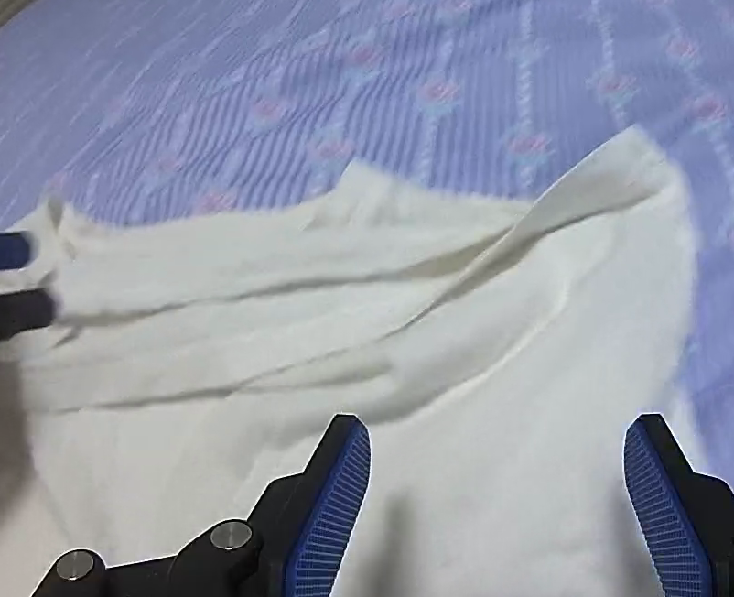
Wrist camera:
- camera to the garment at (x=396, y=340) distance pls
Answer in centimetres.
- 21.1 centimetres
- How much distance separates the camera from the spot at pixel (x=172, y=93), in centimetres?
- 38.7 centimetres
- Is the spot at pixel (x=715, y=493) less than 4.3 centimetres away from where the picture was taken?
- No
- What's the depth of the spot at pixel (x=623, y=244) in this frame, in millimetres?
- 209 millimetres
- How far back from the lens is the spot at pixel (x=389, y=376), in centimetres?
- 20.4 centimetres
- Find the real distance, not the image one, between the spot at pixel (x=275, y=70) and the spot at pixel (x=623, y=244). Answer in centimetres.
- 27.2 centimetres
